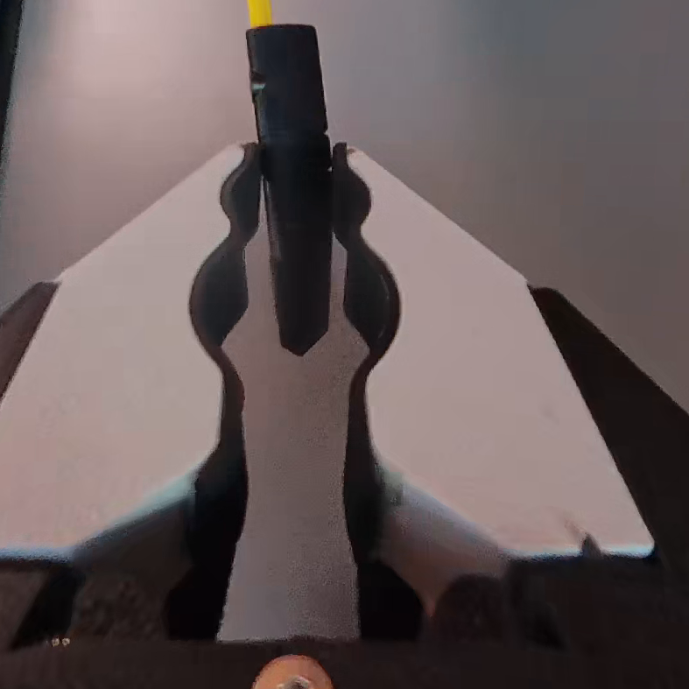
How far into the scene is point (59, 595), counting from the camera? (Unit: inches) Roughly 2.6 in.
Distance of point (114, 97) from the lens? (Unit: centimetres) Roughly 20.2 cm.
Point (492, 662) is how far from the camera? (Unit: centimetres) Roughly 5.9 cm.
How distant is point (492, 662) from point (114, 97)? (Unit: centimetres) Roughly 19.3 cm.
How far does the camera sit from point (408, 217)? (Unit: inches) Roughly 4.3 in.
